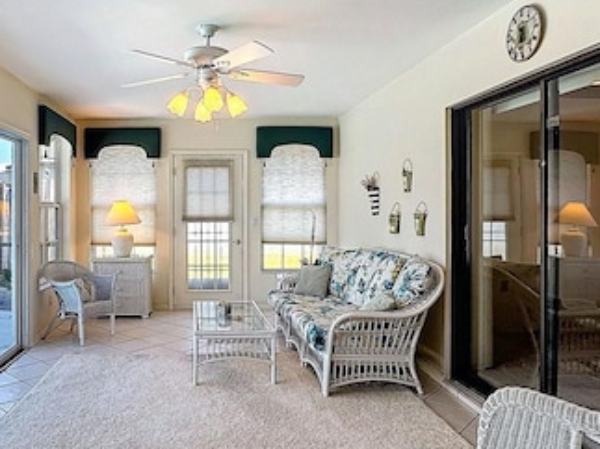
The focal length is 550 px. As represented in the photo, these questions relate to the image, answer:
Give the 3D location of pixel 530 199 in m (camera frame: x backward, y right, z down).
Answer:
(-3.48, 1.30, -0.15)

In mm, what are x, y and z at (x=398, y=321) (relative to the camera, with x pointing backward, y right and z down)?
(-4002, 645, 670)

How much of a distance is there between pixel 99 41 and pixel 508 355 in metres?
3.35

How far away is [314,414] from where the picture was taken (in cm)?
353

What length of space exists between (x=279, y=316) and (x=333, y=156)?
2.53m

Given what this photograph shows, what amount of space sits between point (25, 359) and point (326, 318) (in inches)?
101

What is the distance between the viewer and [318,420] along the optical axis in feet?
11.3

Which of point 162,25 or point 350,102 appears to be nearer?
point 162,25

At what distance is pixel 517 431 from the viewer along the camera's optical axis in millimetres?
1997

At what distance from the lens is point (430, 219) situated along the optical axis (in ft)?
14.8

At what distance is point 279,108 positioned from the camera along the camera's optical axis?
6259mm

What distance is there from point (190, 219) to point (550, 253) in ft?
14.8

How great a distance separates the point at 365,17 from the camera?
337 centimetres

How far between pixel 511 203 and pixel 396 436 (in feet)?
5.24

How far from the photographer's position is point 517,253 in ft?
12.0

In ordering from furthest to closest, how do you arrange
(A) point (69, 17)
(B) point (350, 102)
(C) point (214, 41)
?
(B) point (350, 102) → (C) point (214, 41) → (A) point (69, 17)

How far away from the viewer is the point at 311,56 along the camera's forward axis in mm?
4171

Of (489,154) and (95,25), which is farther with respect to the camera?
(489,154)

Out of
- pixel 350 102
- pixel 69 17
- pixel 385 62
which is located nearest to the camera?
pixel 69 17

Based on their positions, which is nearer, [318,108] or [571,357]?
[571,357]

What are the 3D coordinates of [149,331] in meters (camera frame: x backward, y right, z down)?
(-5.58, -1.59, 1.11)

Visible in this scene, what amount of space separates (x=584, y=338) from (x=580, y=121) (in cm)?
110

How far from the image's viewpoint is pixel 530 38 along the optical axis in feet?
10.1
